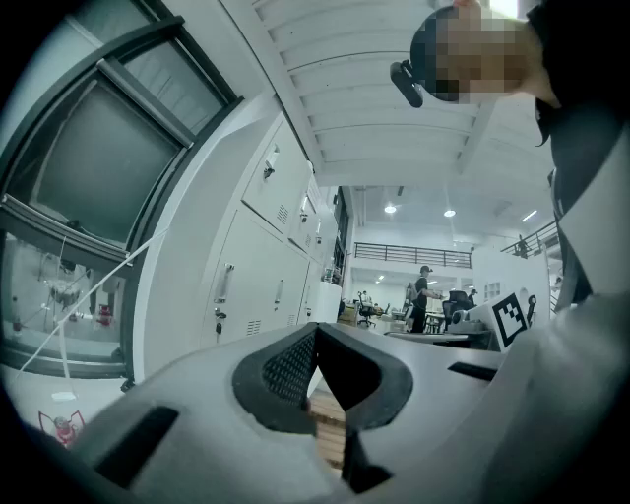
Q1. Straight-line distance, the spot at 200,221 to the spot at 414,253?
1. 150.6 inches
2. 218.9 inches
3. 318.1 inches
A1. 2

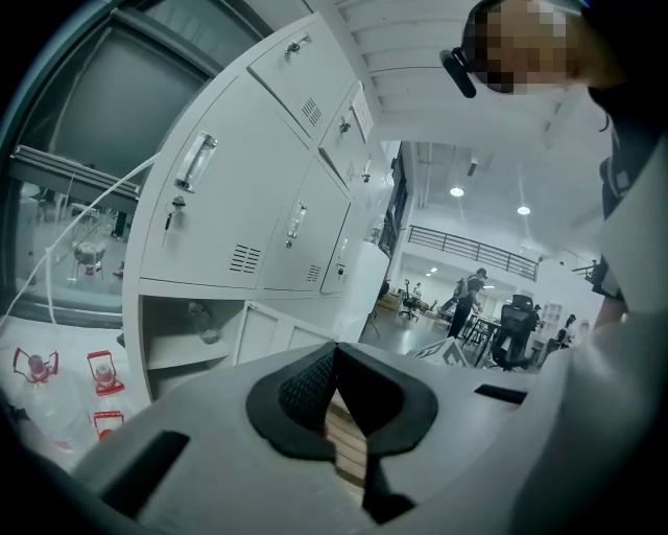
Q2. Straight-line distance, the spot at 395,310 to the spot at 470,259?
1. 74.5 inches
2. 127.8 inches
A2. 2

